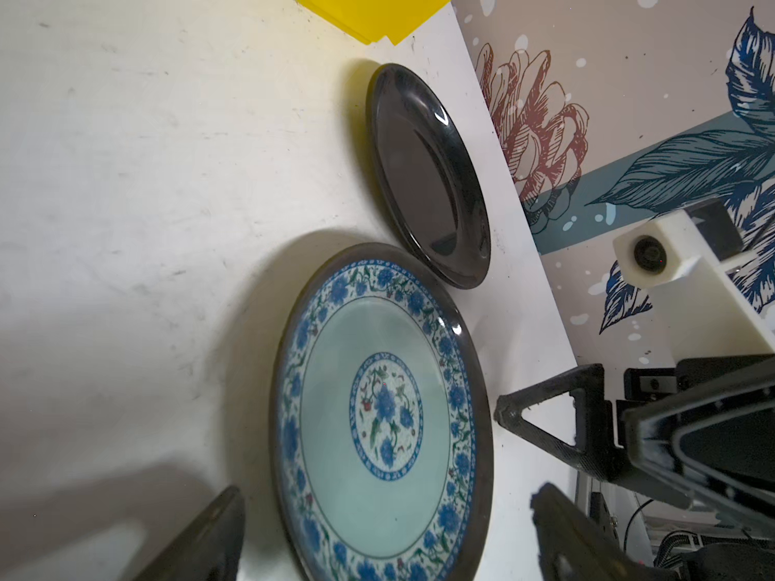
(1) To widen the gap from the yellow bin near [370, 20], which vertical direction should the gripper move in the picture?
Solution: down
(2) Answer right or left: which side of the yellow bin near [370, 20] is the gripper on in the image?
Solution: right
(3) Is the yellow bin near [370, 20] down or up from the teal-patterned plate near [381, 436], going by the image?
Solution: up
